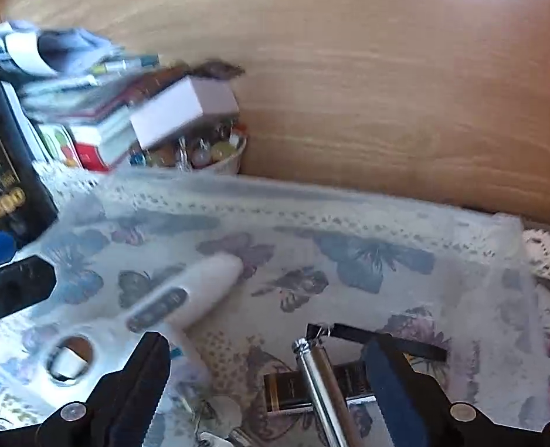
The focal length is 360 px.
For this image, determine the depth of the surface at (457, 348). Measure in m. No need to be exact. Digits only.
0.18
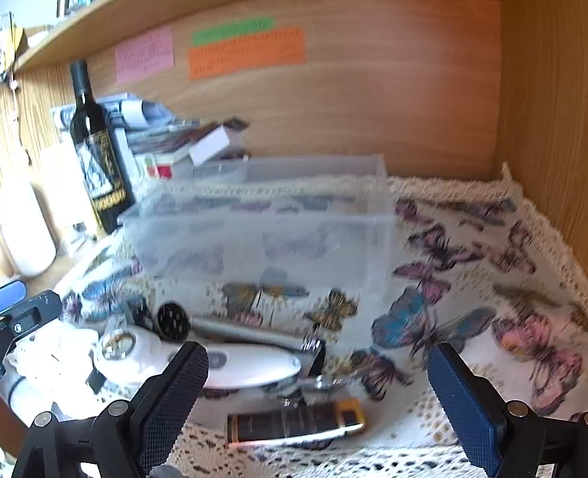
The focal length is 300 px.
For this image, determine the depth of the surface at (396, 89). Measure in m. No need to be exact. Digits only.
0.41
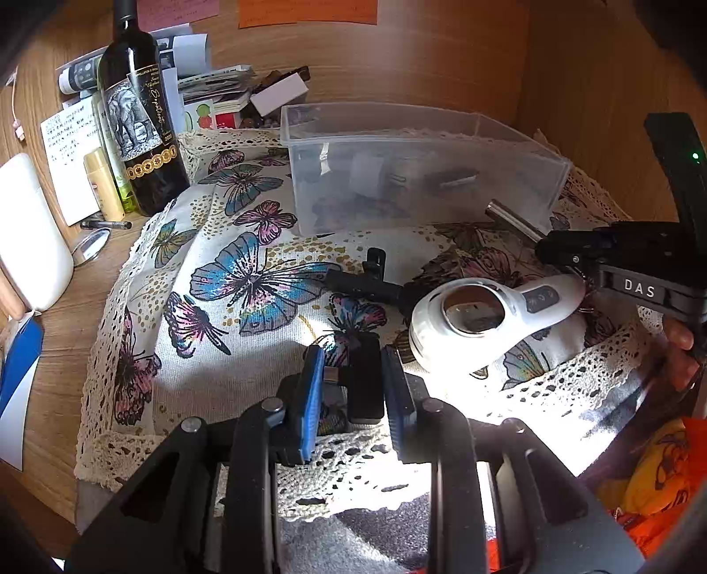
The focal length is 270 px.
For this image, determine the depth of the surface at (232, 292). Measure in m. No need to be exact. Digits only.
0.15
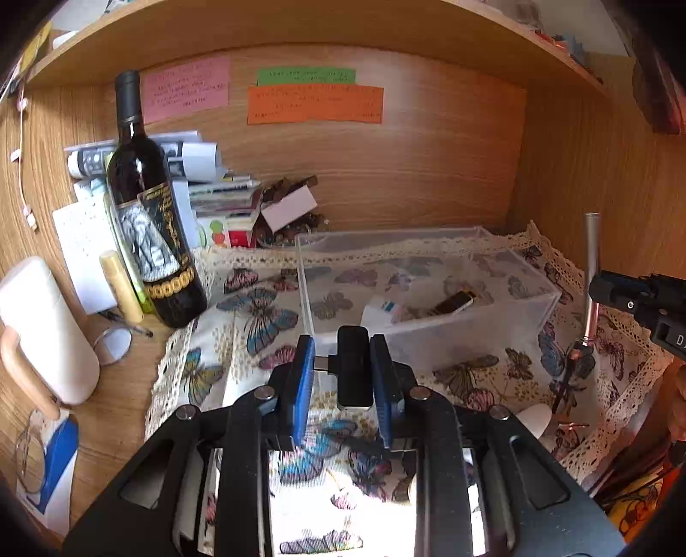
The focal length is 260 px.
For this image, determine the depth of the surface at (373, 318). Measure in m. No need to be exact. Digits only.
0.24
